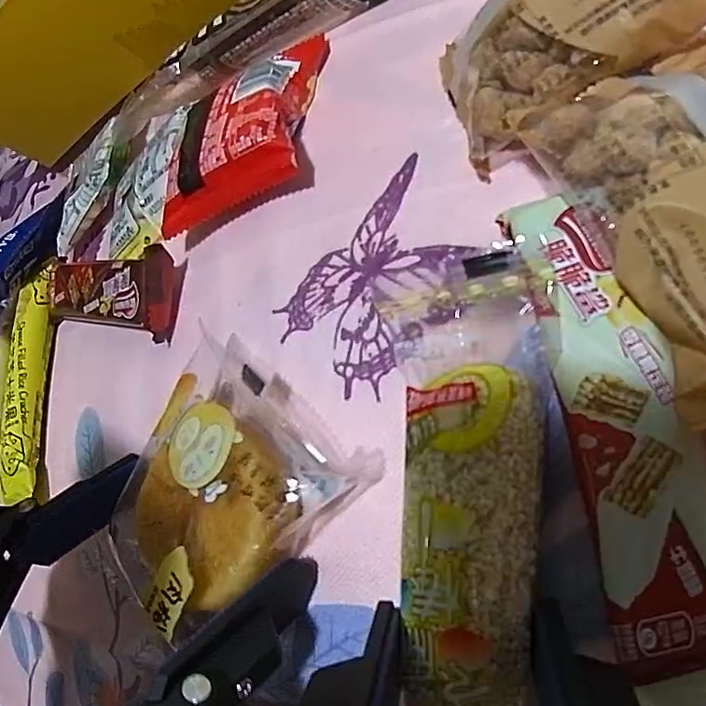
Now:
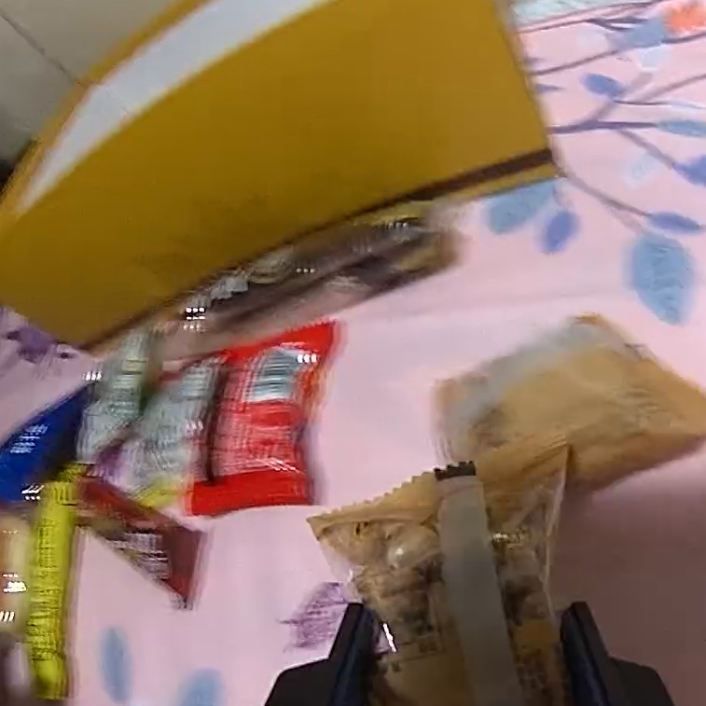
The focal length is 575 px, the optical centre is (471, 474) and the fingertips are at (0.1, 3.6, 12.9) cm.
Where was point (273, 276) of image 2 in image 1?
[255, 0]
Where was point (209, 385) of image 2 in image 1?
[188, 119]
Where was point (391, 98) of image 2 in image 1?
out of view
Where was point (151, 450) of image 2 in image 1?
[128, 200]
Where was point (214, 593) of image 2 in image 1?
[196, 315]
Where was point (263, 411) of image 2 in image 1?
[246, 104]
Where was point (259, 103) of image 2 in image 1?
out of view
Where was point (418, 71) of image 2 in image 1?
out of view
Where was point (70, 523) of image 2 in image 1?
[44, 323]
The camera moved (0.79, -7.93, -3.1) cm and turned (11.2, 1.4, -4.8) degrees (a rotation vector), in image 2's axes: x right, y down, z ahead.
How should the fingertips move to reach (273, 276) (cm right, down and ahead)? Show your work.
In image 1: (255, 0)
Lens distortion: too large to triangulate
Depth by eye: about 22.4 cm
Right of the camera: about -8.4 cm
Down from the camera: about -8.4 cm
From the fingertips = (right, down, depth) - fingertips = (-8.4, -8.4, 22.4) - (0.1, 3.6, 12.9) = (-8.5, -12.0, 9.5) cm
If I closed now, would that point be between the fingertips? no
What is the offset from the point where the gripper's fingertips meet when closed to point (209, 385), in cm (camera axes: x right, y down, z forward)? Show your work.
In image 1: (188, 119)
Lens distortion: too large to triangulate
Depth by eye: about 23.3 cm
Right of the camera: about -11.6 cm
Down from the camera: about -3.9 cm
From the fingertips = (right, down, depth) - fingertips = (-11.6, -3.9, 23.3) - (0.1, 3.6, 12.9) = (-11.7, -7.5, 10.4) cm
If I closed now, would that point be between the fingertips? no
